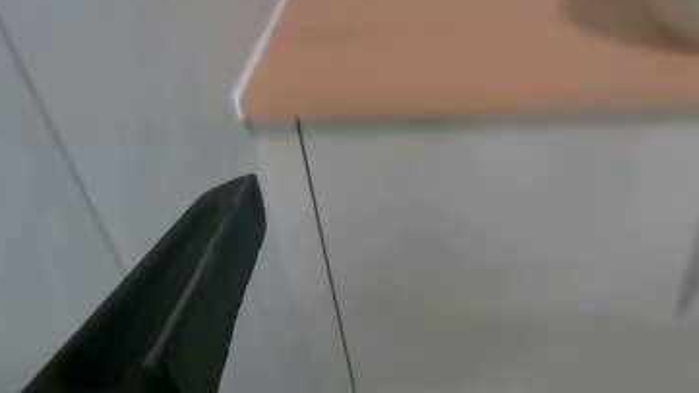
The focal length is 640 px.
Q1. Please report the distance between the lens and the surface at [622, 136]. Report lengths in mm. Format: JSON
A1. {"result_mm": 428}

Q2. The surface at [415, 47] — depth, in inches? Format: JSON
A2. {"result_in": 18.2}

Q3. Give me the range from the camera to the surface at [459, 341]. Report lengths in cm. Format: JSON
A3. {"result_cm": 59.4}

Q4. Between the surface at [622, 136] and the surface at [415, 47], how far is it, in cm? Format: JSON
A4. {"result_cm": 16.2}

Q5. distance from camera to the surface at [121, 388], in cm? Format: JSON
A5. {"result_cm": 8.2}

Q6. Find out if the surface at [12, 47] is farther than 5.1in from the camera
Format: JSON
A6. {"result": true}

